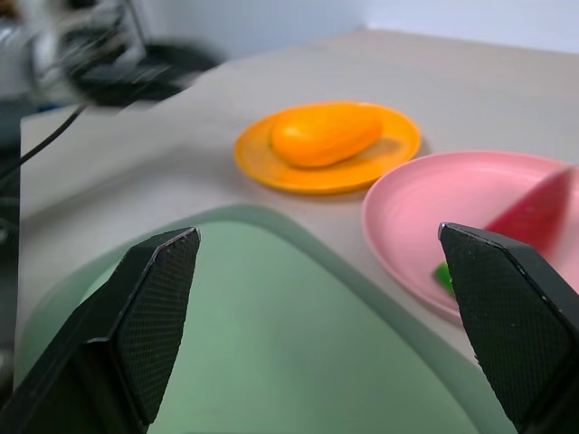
Point (x=365, y=229) — depth, in inches?
9.7in
If I'm looking through this camera, how far away is point (x=248, y=227), in inches?
11.7in
Compared with point (x=454, y=414), is point (x=345, y=338) farther from the camera? (Y/N)
Y
Estimate depth: point (x=486, y=331). (Unit: inches)
3.1in
